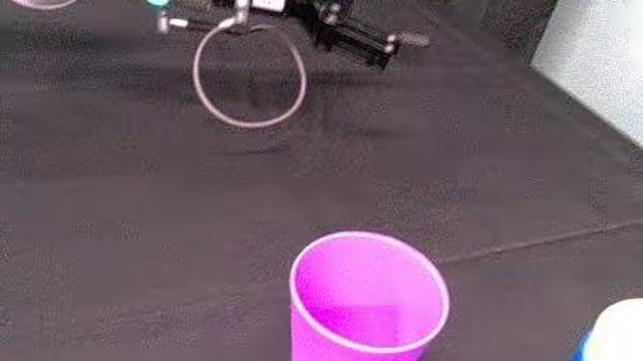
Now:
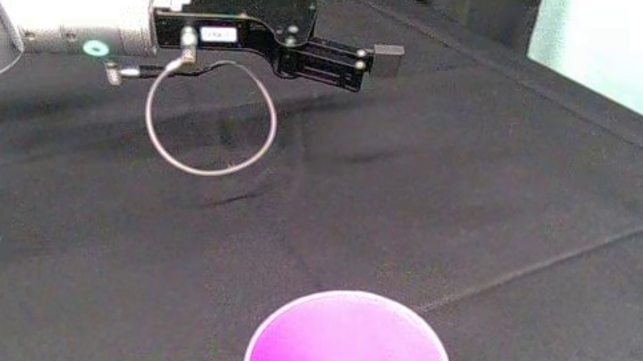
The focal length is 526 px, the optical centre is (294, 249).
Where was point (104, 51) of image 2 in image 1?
[164, 1]
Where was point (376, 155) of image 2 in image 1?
[385, 132]
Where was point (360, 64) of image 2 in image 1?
[388, 48]
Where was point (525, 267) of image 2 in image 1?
[502, 245]
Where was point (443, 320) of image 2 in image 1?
hidden
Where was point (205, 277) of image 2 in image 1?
[228, 215]
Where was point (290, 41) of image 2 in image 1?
[332, 18]
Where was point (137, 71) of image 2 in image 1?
[186, 23]
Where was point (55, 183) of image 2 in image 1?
[93, 114]
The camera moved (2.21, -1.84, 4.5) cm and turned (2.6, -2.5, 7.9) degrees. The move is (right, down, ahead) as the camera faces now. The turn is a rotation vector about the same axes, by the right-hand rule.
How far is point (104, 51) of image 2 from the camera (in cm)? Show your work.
In image 1: (164, 1)
Lens distortion: small
Without the rotation = (164, 1) rotated by (-2.6, 2.5, -7.9) degrees = (160, 50)
Disparity in x = 160 - 104 = 56 px
Pixels from centre = 160 - 294 = -134 px
Depth = (focal length × move right - pixels from centre × move ahead) / disparity = (526 × 2.21 - (-134) × 4.5) / 56 = (1162.46 - (-603)) / 56 = 1765.46 / 56 = 31.5 cm
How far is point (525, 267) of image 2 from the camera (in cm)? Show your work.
In image 1: (502, 245)
Lens distortion: small
Without the rotation = (502, 245) rotated by (-2.6, 2.5, -7.9) degrees = (528, 238)
Disparity in y = 238 - 267 = -29 px
Pixels from centre = 238 - 249 = -11 px
Depth = (focal length × move down - pixels from centre × move ahead) / disparity = (526 × (-1.84) - (-11) × 4.5) / (-29) = (-967.84 - (-49.5)) / (-29) = -918.34 / (-29) = 31.7 cm
